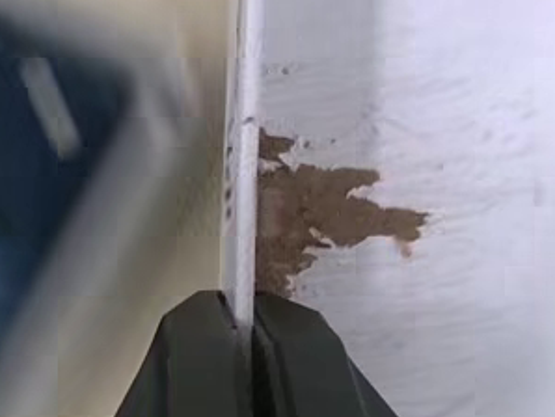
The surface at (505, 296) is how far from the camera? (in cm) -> Its depth is about 11.6 cm.
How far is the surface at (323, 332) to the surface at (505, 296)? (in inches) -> ~1.8 in
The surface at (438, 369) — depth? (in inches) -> I'd say 4.4 in.
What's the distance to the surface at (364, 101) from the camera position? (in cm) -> That's 11.8 cm.
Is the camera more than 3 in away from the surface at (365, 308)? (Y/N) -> Y
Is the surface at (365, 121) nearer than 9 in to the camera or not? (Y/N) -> Y
